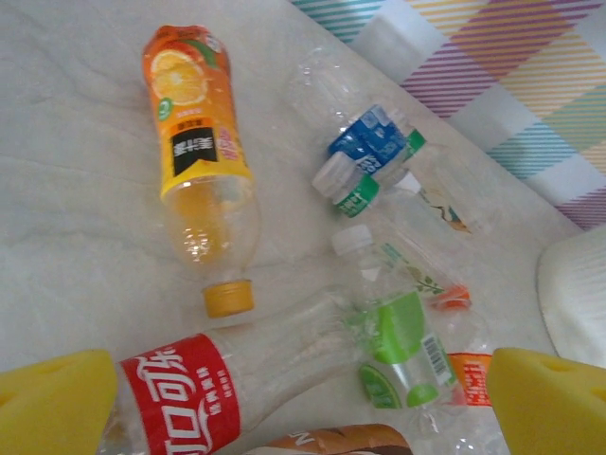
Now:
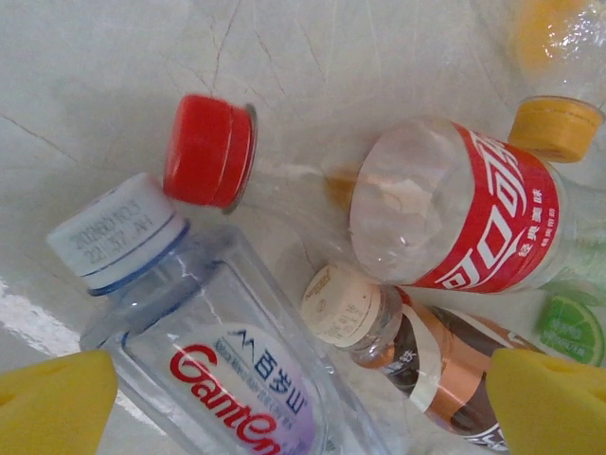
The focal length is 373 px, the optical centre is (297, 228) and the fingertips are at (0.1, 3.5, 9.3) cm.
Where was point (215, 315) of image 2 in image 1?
out of view
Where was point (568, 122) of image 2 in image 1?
[230, 295]
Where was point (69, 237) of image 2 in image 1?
out of view
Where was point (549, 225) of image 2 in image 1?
[223, 382]
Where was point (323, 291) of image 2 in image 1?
out of view
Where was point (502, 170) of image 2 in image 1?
[164, 376]
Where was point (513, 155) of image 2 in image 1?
[178, 355]
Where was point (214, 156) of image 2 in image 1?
out of view
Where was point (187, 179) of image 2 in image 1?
out of view
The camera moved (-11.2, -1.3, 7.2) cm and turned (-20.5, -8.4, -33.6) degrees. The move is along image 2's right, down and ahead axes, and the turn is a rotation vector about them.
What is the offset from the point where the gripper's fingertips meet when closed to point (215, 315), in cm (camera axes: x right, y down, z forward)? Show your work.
In image 1: out of view, so can't triangulate
Depth by eye: about 9.7 cm
Right of the camera = (x - centre x) * depth / focal length = (215 - 297) * 9.7 / 373 = -2.1 cm
Down from the camera = (y - centre y) * depth / focal length = (315 - 228) * 9.7 / 373 = 2.3 cm
From the fingertips = (right, down, depth) - fingertips = (-2.1, 2.3, 9.7) - (0.1, 3.5, 9.3) = (-2.2, -1.2, 0.4) cm
Is that point where the fingertips would close? maybe
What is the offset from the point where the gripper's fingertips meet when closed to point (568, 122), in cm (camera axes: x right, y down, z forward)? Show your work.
In image 1: (230, 295)
Lens distortion: small
Without the rotation = (230, 295) rotated by (20.5, 8.4, 33.6) degrees = (295, 135)
Shift in x = 295 - 568 = -273 px
Pixels from centre = 295 - 297 = -2 px
Depth = (focal length * move right - pixels from centre * move ahead) / shift = (373 * (-11.2) - (-2) * 7.2) / (-273) = (-4177.6 - (-14.4)) / (-273) = -4163.2 / (-273) = 15.2 cm
Right of the camera: about 11.2 cm
Down from the camera: about -4.4 cm
From the fingertips = (right, down, depth) - fingertips = (11.2, -4.4, 15.2) - (0.1, 3.5, 9.3) = (11.1, -7.9, 5.9) cm
Is that point where the fingertips would close? no
